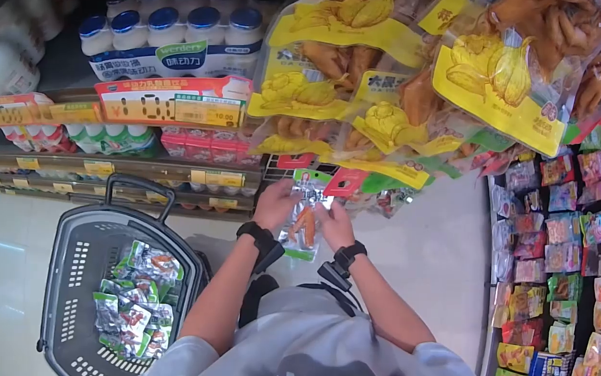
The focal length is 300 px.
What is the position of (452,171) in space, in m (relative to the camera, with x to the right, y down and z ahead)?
(0.266, -0.033, 0.469)

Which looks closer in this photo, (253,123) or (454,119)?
(454,119)

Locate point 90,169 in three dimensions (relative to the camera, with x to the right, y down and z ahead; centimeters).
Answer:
(-49.2, -5.2, 56.6)

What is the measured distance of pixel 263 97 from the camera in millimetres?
273

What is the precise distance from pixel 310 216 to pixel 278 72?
385mm

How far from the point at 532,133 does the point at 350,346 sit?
32.3cm

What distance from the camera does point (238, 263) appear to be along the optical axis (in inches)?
16.74

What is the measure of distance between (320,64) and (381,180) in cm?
35.2

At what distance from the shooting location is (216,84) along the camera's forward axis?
315 mm

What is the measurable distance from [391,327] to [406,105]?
31.9 cm

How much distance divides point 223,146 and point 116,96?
0.255 m

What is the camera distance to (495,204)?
1.562m

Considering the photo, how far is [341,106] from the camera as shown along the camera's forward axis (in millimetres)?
314

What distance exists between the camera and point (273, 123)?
34.5 cm

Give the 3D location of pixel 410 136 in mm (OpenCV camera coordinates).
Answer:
(111, -53, 281)

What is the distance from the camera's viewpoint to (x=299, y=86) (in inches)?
10.49

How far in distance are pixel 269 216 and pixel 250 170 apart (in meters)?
0.169

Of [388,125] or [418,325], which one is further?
[418,325]

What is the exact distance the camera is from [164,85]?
30.0cm

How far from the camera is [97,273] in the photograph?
0.701 m
